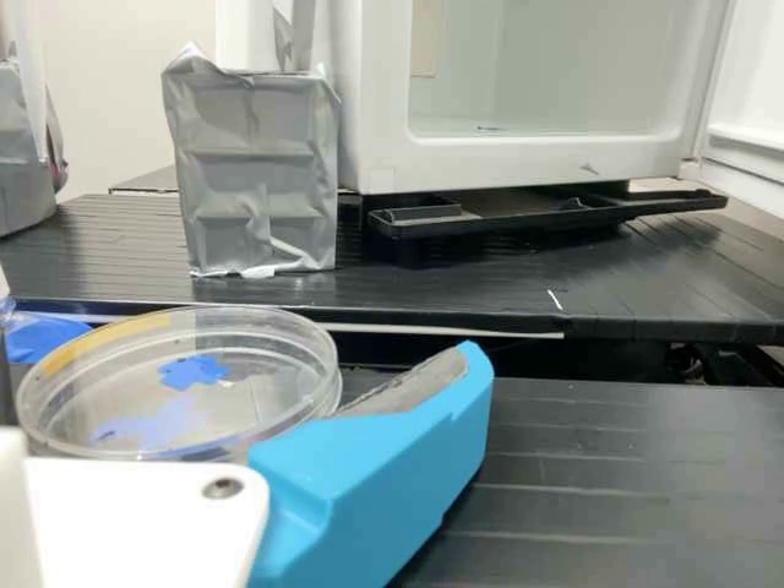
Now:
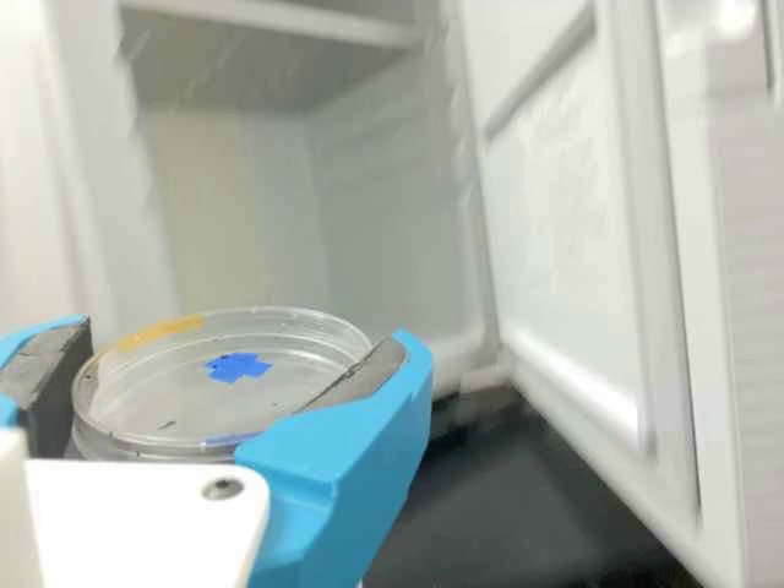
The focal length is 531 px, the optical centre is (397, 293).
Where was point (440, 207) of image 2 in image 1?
out of view
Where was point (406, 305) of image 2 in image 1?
[589, 95]
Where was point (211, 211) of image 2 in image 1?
out of view
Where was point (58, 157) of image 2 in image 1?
out of view
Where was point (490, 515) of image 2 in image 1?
[683, 275]
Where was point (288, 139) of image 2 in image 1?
out of view
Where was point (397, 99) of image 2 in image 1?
out of view
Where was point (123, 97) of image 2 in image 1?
out of view
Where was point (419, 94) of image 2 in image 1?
out of view
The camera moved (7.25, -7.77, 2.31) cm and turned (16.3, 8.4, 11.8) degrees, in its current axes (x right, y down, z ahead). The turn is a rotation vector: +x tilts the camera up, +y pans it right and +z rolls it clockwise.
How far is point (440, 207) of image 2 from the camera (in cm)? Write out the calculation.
Match in image 1: out of view, so can't triangulate
Depth ≈ 51.3 cm
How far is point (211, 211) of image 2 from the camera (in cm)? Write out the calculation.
Match in image 1: out of view, so can't triangulate
Depth ≈ 62.0 cm
